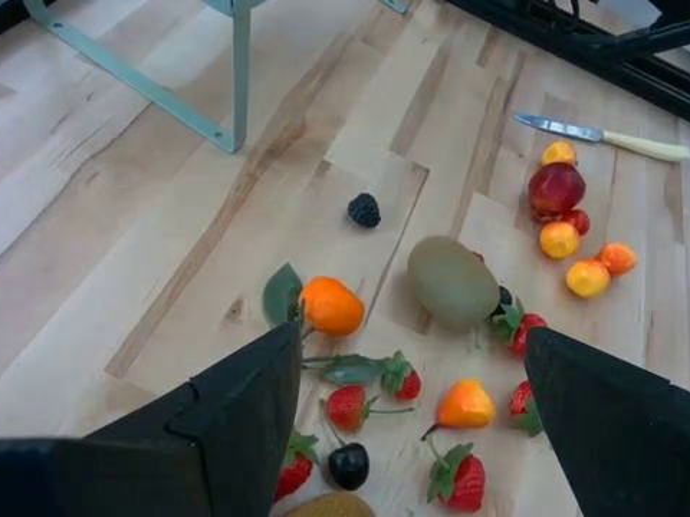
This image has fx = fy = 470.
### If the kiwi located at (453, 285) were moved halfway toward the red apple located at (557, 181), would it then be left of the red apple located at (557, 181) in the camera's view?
yes

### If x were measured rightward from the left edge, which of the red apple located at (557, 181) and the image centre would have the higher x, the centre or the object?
the object

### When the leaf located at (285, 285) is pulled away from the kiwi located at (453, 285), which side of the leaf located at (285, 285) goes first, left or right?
left

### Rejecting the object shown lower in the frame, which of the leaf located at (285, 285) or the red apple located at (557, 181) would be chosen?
the red apple

